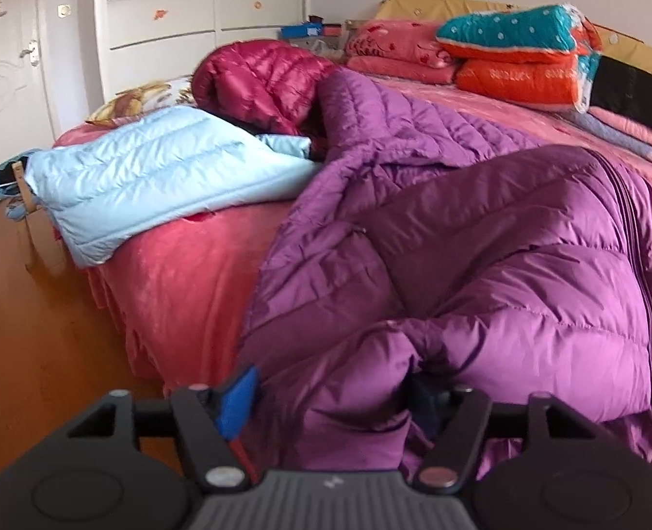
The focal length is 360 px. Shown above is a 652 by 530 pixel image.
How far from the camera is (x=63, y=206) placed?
331mm

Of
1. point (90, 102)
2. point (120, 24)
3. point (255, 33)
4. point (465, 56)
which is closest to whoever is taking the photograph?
point (465, 56)

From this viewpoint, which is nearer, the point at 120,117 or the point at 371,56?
the point at 120,117

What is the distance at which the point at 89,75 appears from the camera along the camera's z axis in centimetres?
165.4

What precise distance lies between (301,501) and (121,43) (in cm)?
236.9

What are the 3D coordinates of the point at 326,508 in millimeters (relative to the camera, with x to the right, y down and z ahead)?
(0, 41, 52)

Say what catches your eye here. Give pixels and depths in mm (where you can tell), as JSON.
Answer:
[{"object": "light blue jacket", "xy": [151, 179], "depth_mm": 333}, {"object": "crimson jacket", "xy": [262, 77]}, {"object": "wooden floor", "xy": [20, 334]}, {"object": "bed", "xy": [180, 281], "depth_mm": 301}]

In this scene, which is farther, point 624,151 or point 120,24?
point 120,24

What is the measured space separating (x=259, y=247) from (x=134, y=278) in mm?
137

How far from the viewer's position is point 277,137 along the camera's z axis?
1.284 ft

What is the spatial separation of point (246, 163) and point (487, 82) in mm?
1333

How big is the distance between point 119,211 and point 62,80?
2246 mm

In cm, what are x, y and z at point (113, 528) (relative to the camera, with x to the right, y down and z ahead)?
(-3.5, 4.2, 4.0)

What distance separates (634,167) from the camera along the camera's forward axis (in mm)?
796

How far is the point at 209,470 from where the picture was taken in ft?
0.200

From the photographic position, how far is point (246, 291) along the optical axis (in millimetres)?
280

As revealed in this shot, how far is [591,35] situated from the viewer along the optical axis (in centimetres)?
101.9

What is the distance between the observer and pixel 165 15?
5.504ft
